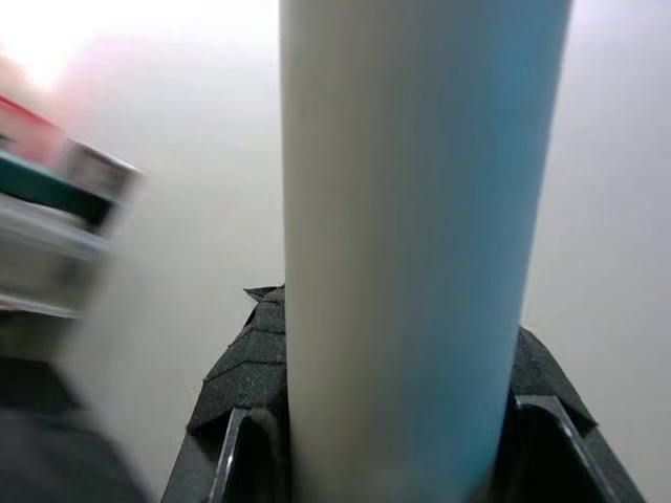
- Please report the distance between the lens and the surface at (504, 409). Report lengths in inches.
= 2.5
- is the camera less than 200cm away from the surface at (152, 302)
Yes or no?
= Yes
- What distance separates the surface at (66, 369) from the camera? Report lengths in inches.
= 32.7
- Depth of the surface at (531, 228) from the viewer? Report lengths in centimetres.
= 6.1
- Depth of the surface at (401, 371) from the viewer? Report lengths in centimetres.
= 5.6
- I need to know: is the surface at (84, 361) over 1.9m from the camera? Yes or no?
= No
